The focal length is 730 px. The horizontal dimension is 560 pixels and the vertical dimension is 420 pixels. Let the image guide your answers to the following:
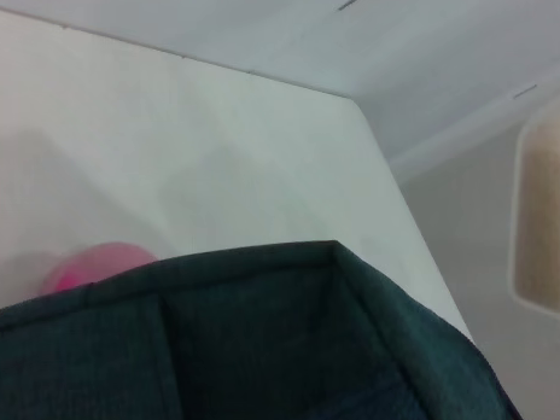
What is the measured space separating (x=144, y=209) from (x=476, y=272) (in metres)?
1.184

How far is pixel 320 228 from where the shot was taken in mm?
671

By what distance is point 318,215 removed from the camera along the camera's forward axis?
676 mm

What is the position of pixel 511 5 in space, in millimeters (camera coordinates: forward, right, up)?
(800, 247, 219)

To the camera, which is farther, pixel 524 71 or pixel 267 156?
pixel 524 71

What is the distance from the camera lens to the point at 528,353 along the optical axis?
1.504m

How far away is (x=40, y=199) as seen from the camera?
15.74 inches

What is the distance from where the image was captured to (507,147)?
4.865 ft

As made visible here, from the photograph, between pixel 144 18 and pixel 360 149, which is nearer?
pixel 144 18

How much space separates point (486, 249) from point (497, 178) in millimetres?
148

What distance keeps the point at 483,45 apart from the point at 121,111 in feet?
1.797

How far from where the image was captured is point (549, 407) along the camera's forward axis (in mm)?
1490

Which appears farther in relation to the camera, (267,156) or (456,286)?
(456,286)

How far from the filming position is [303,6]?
23.41 inches

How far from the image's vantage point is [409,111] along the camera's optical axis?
1056mm

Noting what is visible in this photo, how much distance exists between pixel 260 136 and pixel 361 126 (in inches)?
10.35

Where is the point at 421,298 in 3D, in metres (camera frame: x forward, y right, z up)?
(0.802, 0.154, -0.097)
